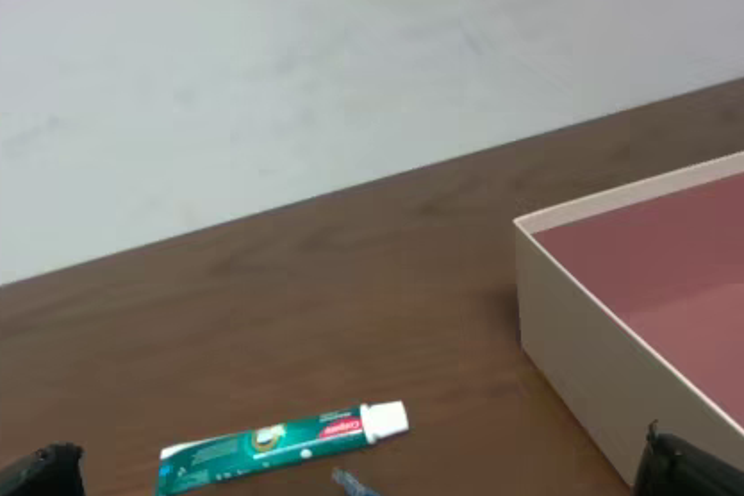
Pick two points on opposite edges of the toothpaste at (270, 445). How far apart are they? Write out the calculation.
True size ~ 14.4 cm
Edges: (159, 474), (406, 411)
Size in the image = sqrt((406 - 159)**2 + (474 - 411)**2) = 255 px
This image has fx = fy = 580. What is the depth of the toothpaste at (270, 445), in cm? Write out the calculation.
Distance = focal length * true size / size in the image = 580 * 14.4 / 255 = 32.8 cm
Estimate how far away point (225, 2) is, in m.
0.516
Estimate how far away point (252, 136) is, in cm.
57.9
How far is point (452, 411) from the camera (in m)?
0.329
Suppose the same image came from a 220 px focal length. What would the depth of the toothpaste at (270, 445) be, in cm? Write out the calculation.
Distance = focal length * true size / size in the image = 220 * 14.4 / 255 = 12.4 cm
